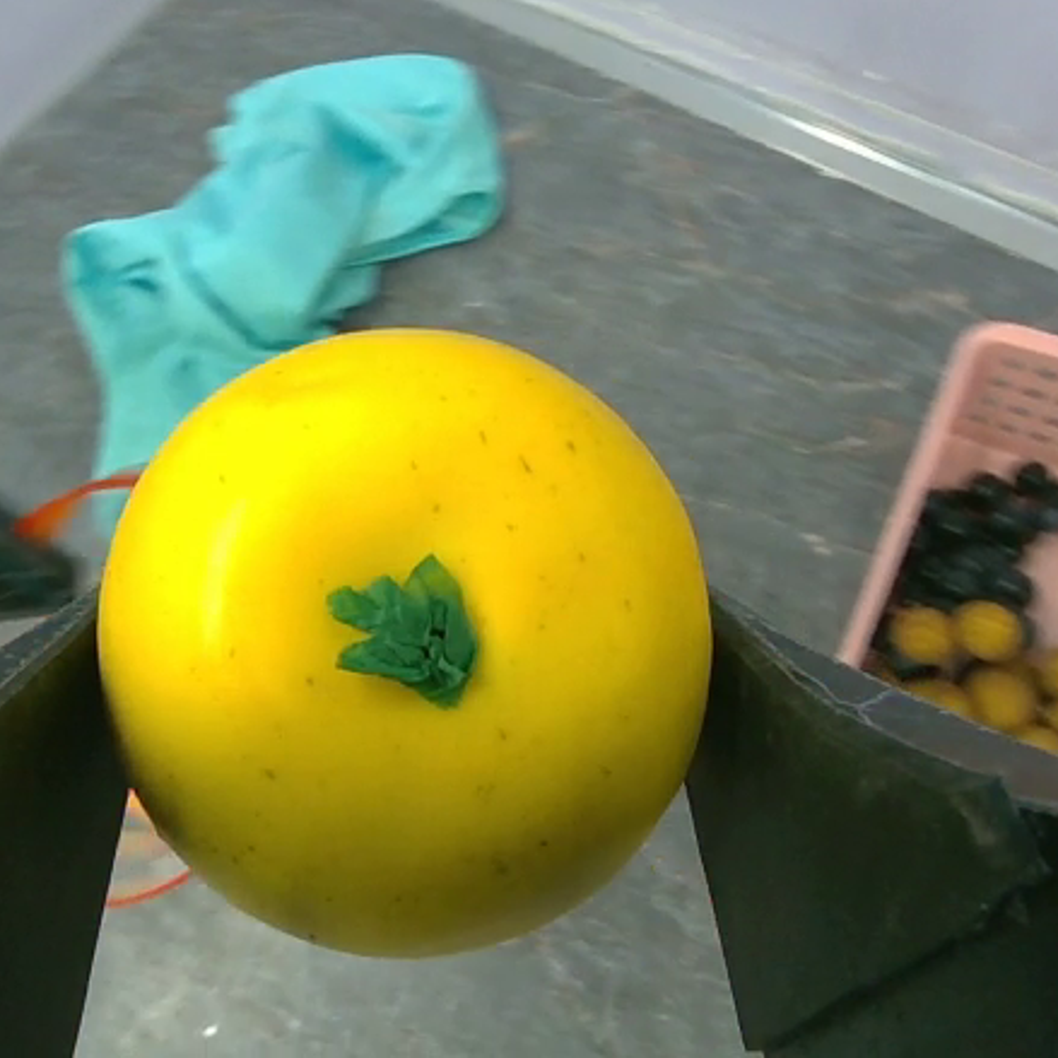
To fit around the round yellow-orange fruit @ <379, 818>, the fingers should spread 7.0 cm.
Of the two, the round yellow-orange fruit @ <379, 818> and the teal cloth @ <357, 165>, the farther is the teal cloth.
